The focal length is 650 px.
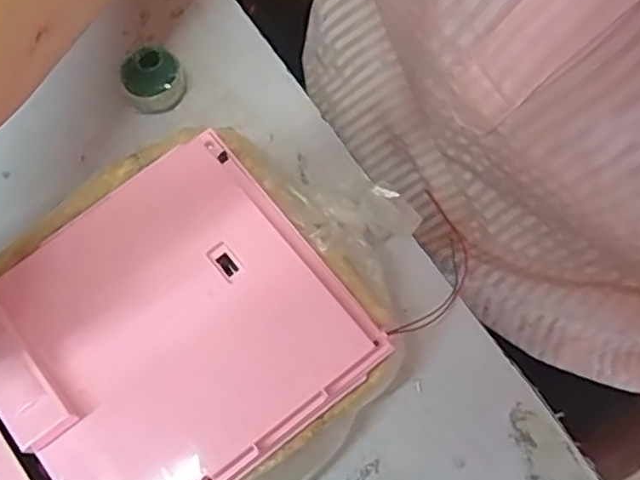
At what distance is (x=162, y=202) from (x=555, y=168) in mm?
157

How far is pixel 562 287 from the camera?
0.36m

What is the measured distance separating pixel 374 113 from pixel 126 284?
0.19 meters

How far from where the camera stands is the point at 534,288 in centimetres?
36.8

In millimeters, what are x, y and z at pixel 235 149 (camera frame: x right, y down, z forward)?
(-41, -42, 305)

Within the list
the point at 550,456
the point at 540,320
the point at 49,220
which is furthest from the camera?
the point at 540,320

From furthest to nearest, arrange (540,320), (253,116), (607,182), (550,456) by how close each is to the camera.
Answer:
(540,320) > (253,116) > (550,456) > (607,182)

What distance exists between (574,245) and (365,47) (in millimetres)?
154

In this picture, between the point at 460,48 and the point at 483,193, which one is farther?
the point at 483,193

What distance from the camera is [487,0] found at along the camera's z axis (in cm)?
24.5

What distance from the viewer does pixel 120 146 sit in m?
0.34

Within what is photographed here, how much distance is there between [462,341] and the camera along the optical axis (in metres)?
0.32

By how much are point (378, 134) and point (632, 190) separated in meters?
0.17

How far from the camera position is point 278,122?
0.35m

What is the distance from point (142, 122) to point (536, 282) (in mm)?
231

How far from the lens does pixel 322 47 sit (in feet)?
1.27

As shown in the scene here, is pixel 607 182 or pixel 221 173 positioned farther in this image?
pixel 221 173

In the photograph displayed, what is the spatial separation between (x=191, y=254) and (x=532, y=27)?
0.15m

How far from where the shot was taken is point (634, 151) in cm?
24.2

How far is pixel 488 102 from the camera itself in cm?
27.0

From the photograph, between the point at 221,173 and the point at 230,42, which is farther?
the point at 230,42

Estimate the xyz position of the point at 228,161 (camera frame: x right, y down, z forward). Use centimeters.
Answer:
(-4.2, -3.5, 29.3)

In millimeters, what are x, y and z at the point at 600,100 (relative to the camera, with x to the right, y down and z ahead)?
(93, -46, 237)
